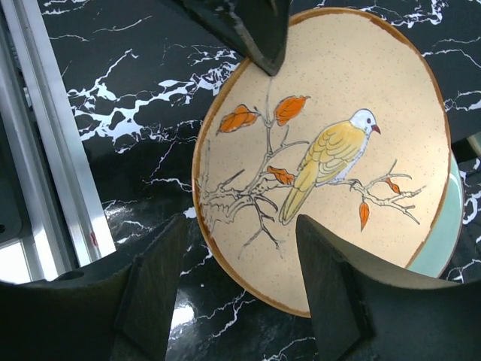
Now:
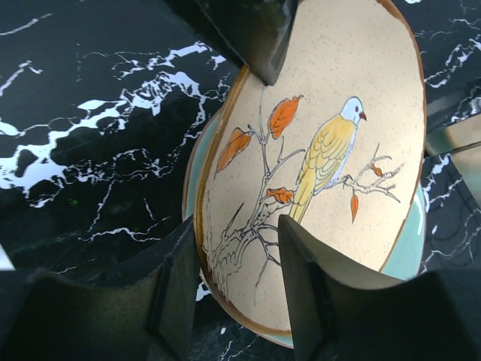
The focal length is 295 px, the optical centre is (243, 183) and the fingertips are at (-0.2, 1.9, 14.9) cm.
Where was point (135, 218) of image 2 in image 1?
[185, 173]
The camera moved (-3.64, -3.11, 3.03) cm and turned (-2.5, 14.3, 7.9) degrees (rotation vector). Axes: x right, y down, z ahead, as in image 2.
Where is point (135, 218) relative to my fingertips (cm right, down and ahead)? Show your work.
In image 1: (185, 173)
Lens distortion: small
Corrected for the turn = (185, 173) rotated by (2.5, -14.3, -7.9) degrees = (101, 173)
Disparity in y = 173 − 218 = -45 px
Pixels from centre = 173 − 183 = -10 px
Depth = (focal length × move down − pixels from centre × move ahead) / disparity = (295 × (-3.11) − (-10) × 3.03) / (-45) = (-917.45 − (-30.3)) / (-45) = -887.15 / (-45) = 19.7 cm
Right of the camera = (x − centre x) × depth / focal length = (135 − 243) × 19.7 / 295 = -7.2 cm
Down from the camera = (y − centre y) × depth / focal length = (218 − 183) × 19.7 / 295 = 2.3 cm
Offset = (right, down, depth) − fingertips = (-7.2, 2.3, 19.7) − (-0.2, 1.9, 14.9) = (-7.0, 0.4, 4.8) cm
Would closing now pinch that exact spot? no
